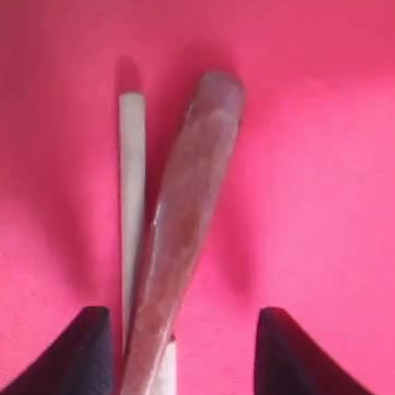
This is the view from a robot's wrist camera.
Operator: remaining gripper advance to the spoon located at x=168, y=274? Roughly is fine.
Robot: 0.01 m
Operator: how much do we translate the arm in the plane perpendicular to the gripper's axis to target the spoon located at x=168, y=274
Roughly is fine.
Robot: 0.00 m left, then 0.01 m up
